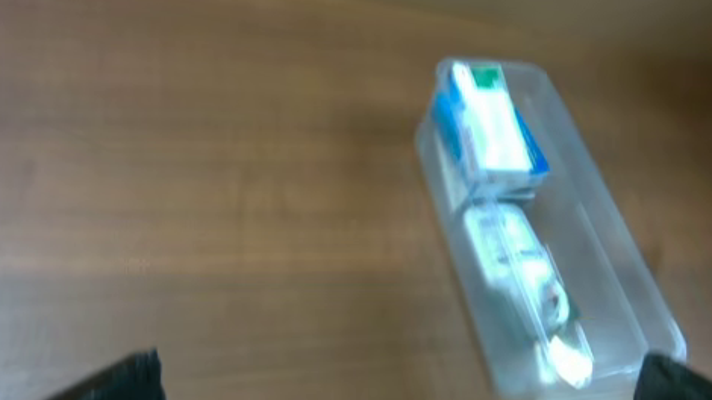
The point at <484, 200> sits 458 millimetres from the camera.
By my estimate, the point at <687, 58> is 803 millimetres from the camera.
As the crow flies, the point at <655, 91> to the point at <318, 293> is 629 millimetres.
